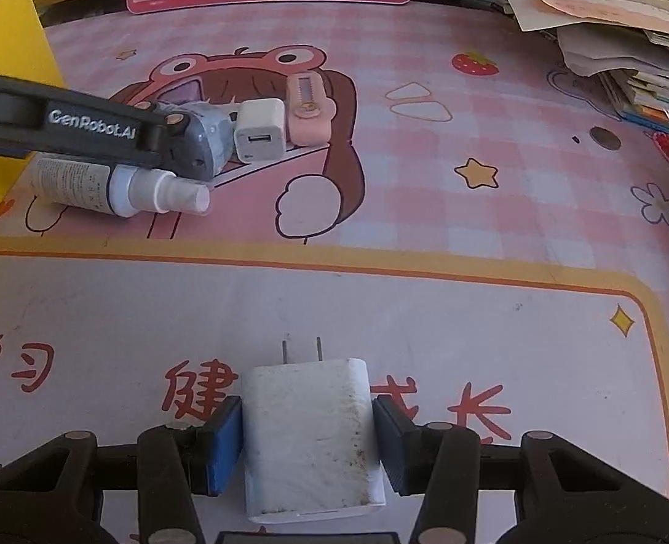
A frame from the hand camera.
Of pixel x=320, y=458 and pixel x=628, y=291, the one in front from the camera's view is pixel x=320, y=458.
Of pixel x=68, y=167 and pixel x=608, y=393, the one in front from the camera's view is pixel x=608, y=393.
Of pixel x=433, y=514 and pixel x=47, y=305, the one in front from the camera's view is pixel x=433, y=514.
